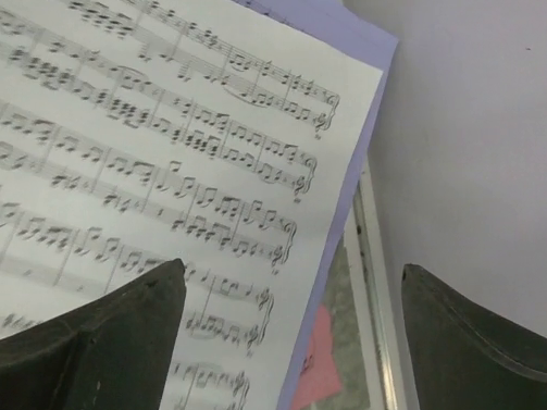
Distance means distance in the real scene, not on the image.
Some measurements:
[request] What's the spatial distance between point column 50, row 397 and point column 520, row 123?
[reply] roughly 236 mm
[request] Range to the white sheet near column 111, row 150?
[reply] roughly 240 mm
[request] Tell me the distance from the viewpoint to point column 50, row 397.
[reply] roughly 76 mm
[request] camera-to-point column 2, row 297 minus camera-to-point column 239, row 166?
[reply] roughly -53 mm
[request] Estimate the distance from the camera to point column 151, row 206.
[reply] roughly 244 mm
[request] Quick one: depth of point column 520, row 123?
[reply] roughly 233 mm
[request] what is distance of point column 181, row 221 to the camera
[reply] roughly 249 mm
